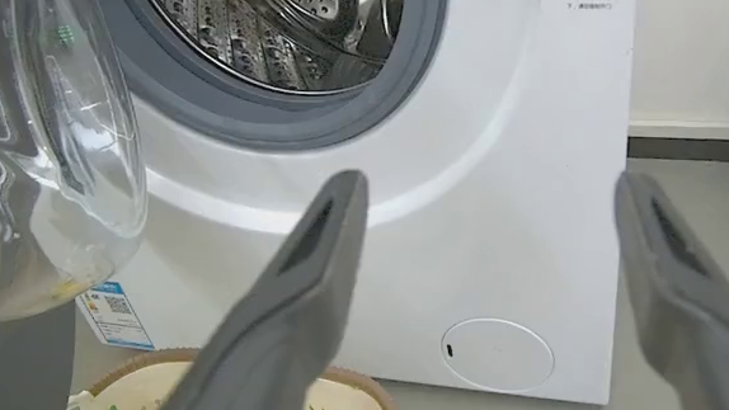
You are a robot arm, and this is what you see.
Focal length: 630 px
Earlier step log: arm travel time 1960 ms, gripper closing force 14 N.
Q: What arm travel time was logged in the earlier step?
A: The logged arm travel time was 1960 ms.
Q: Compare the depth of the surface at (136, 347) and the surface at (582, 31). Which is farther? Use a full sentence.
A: Measured from the camera, the farther of the surface at (136, 347) and the surface at (582, 31) is the surface at (136, 347).
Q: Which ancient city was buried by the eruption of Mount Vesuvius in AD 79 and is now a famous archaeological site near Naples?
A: The city was Pompeii.
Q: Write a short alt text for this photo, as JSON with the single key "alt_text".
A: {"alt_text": "Two gripper fingers in front of a front-loading washing machine, with a basket on the floor below"}
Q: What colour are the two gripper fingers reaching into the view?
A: The gripper fingers are grey.
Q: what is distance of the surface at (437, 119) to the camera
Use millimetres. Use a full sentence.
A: The surface at (437, 119) lies at roughly 496 mm from the camera.
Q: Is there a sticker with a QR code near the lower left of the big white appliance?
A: Yes, there is.
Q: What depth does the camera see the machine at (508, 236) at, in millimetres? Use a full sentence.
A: The distance between the lens and the machine at (508, 236) is 523 mm.
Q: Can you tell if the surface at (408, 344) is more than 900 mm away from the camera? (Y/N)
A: N
